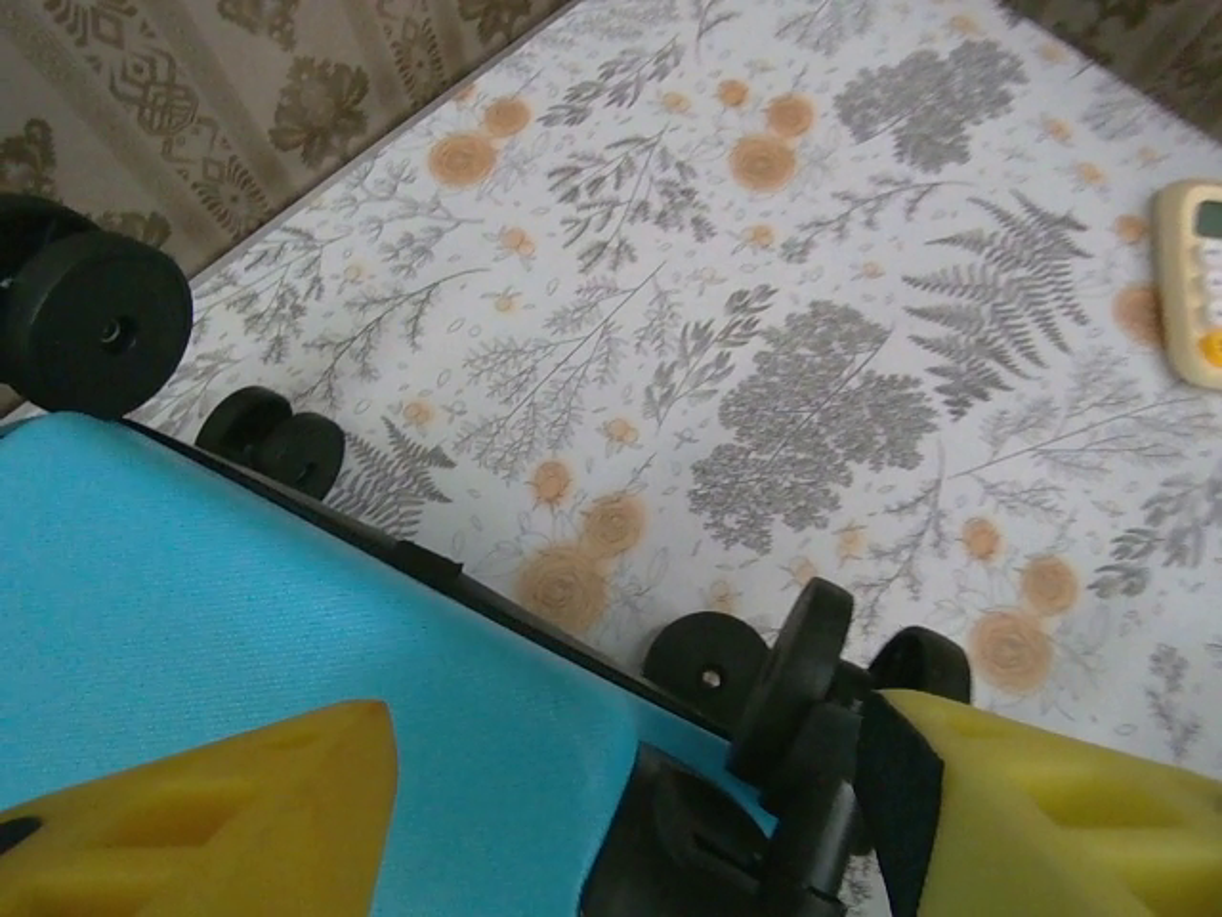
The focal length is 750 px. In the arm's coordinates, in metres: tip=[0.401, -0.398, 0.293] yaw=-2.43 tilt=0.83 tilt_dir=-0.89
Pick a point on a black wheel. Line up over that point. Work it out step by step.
Black wheel: at (799, 669)
Going straight down, the gripper lands at: (624, 739)
Error right in the picture: about 0.042 m
Error up in the picture: about 0.015 m
Picture right, in the arm's axes = (cos(yaw), sin(yaw)) = (cos(-2.43), sin(-2.43)) = (-0.757, -0.653)
Picture up, in the arm's axes = (-sin(yaw), cos(yaw)) = (0.653, -0.757)
Move = error right * picture right + error up * picture up = 0.042 * (-0.757, -0.653) + 0.015 * (0.653, -0.757) = (-0.022, -0.039) m
Goal = tip + move = (0.401, -0.398) + (-0.022, -0.039) = (0.379, -0.437) m
Length of the move = sqrt((-0.022)^2 + (-0.039)^2) = 0.045 m
Lined up already (within 0.02 m)? 0.045 >= 0.02, so no
